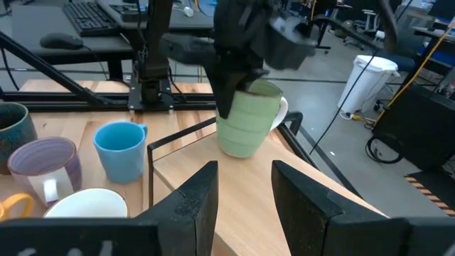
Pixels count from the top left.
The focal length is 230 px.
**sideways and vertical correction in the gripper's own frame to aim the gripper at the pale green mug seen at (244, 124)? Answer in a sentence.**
It's 1.5 centimetres to the right and 4.8 centimetres down in the gripper's frame.

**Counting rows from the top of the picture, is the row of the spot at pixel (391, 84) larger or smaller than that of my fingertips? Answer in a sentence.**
The row number is smaller for the spot at pixel (391, 84).

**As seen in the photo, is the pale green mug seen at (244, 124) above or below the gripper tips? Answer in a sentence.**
In the photo, the pale green mug seen at (244, 124) is above the gripper tips.

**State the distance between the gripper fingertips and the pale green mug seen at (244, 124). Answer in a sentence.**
From the end effector fingertips to the pale green mug seen at (244, 124) it is 20.6 centimetres.

